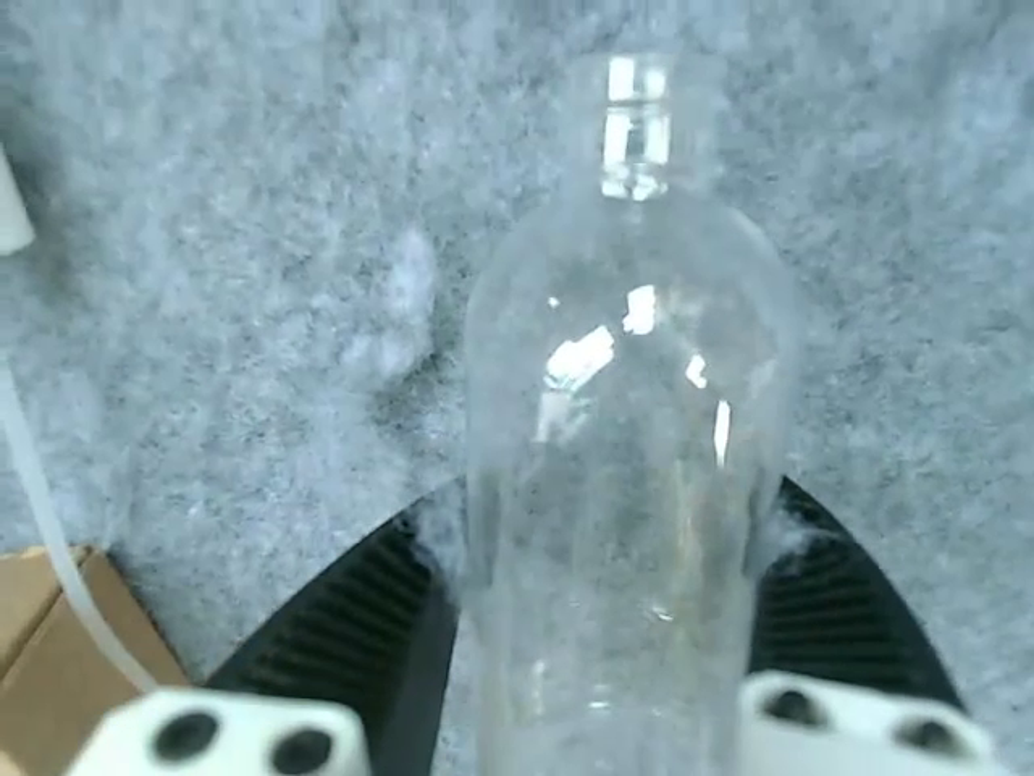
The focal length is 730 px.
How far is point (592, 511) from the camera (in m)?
0.117
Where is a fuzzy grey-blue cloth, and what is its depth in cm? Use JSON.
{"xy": [270, 186], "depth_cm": 10.7}
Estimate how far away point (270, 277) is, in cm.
11.4
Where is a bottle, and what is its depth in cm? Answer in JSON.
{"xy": [634, 330], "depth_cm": 10.7}
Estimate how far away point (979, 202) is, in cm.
10.7
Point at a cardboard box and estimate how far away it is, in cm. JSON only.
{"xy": [58, 686], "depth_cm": 12.4}
